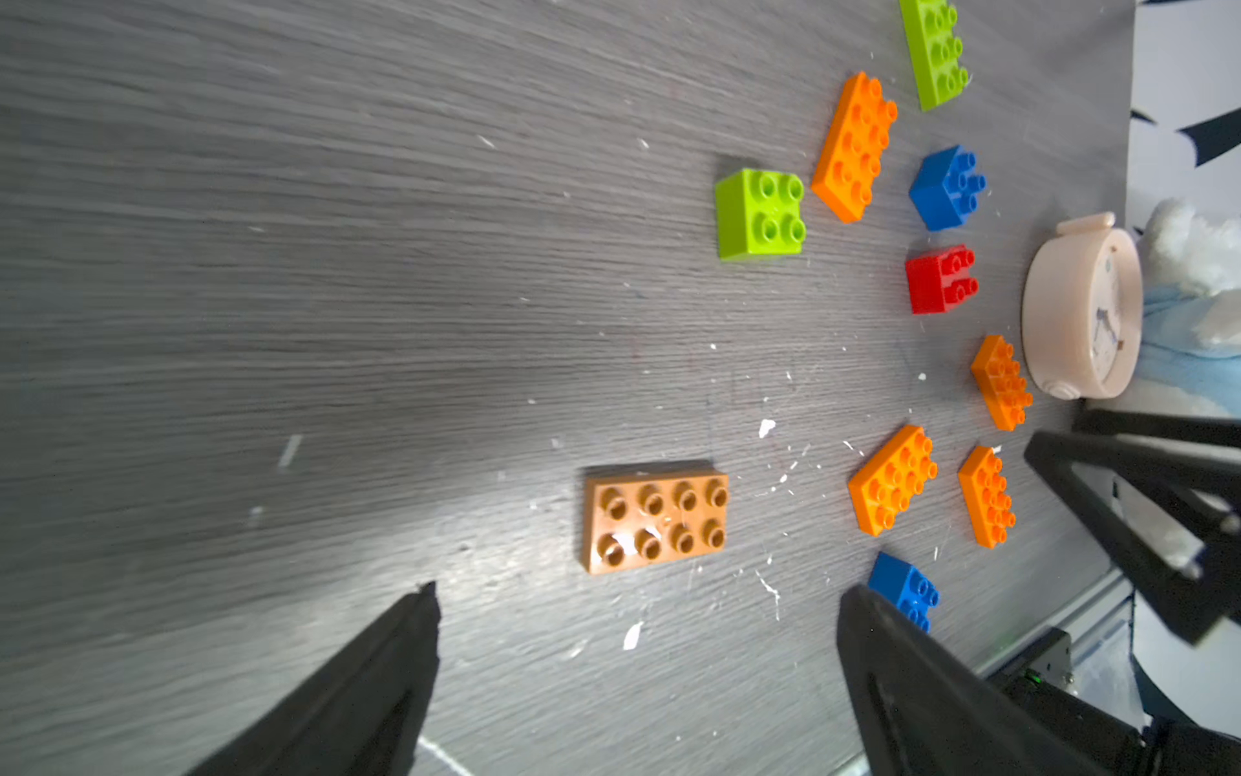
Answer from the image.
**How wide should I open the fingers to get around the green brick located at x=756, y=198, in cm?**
3.6

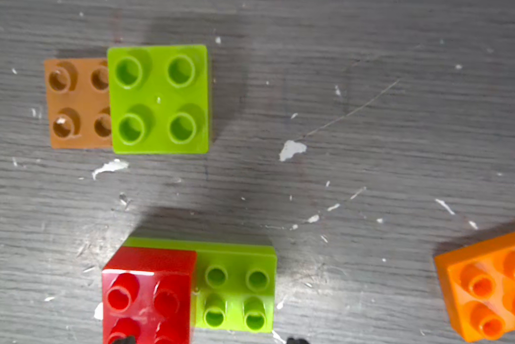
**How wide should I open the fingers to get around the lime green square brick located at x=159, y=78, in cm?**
3.1

